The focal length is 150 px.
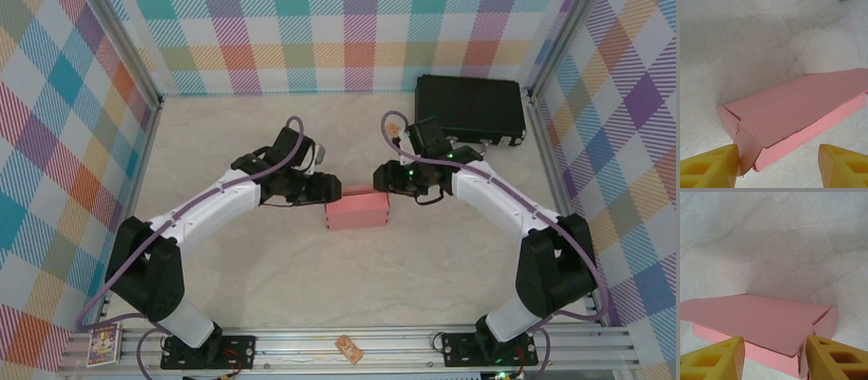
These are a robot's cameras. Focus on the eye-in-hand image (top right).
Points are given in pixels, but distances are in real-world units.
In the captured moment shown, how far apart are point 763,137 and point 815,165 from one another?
9.92 inches

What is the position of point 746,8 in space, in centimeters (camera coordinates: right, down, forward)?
(-3.9, -11.8, 21.2)

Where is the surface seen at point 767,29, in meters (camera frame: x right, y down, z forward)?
(-0.009, -0.095, 0.228)

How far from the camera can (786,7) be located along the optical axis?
0.790ft

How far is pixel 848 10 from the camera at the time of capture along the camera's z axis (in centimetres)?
30.7

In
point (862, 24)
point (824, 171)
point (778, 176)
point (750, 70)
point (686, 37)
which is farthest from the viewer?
point (862, 24)

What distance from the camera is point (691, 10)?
18.2 cm

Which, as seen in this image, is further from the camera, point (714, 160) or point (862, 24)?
point (862, 24)

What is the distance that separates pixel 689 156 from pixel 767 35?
0.193 meters

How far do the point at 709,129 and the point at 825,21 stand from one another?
0.866 feet

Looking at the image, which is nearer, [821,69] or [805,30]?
[805,30]

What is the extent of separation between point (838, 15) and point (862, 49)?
0.320ft

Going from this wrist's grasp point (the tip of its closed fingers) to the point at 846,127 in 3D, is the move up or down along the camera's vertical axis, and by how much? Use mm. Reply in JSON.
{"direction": "down", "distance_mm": 37}

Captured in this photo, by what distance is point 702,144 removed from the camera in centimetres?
19.6

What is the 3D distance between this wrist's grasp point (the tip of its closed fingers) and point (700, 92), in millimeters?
141

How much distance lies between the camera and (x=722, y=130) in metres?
0.206

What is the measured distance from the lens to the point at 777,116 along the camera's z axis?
0.101 meters

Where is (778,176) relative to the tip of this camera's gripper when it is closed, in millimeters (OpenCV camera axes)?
(5, 100, 159)

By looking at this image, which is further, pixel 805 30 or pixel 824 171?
pixel 805 30

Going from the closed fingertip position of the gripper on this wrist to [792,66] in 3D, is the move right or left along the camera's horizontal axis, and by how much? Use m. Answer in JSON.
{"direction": "right", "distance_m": 0.027}

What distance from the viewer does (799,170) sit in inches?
10.67

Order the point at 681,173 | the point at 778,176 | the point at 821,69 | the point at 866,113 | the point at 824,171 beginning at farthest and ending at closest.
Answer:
the point at 866,113, the point at 821,69, the point at 778,176, the point at 824,171, the point at 681,173

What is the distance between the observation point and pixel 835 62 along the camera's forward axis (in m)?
0.298

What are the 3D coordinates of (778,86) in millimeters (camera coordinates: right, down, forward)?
(7, -10, 221)

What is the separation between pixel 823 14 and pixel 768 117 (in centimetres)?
25.7

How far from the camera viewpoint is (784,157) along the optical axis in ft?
0.836

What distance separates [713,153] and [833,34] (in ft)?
0.970
